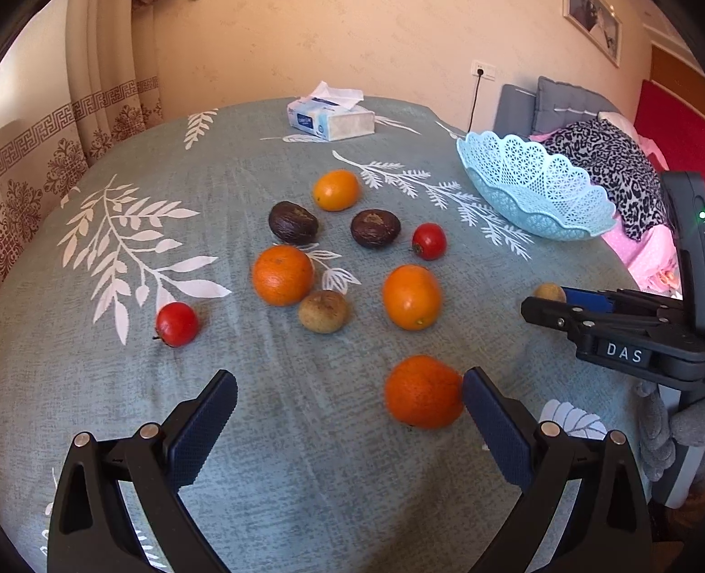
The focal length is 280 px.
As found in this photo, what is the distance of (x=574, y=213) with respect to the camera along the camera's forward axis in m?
0.27

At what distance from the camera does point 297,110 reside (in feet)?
1.26

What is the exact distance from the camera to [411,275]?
0.538ft

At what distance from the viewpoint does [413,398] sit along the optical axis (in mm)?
109

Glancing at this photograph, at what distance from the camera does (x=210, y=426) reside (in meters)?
0.08

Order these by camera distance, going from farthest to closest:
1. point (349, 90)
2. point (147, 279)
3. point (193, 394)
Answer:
1. point (349, 90)
2. point (147, 279)
3. point (193, 394)

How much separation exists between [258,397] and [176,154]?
1.378 ft

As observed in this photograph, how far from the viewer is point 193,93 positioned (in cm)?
78.4

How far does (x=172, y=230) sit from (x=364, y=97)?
20.85 inches

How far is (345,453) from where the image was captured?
4.63 inches

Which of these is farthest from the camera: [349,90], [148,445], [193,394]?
[349,90]

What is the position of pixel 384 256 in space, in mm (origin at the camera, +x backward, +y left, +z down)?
(-218, -25, -24)

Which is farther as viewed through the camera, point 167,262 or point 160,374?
point 167,262

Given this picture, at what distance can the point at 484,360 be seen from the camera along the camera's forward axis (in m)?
0.15

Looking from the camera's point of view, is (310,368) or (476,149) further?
(476,149)

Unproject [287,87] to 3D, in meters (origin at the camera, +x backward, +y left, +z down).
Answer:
(-0.920, 0.263, -0.823)

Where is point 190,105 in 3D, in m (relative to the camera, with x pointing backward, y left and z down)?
(-0.814, 0.651, -0.739)

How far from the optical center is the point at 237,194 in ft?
0.88

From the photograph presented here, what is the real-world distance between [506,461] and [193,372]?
0.519ft

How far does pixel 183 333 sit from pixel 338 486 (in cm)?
12.2

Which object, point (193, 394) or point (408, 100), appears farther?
point (408, 100)

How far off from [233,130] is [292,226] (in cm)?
34.7

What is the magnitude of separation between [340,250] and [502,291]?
0.13m
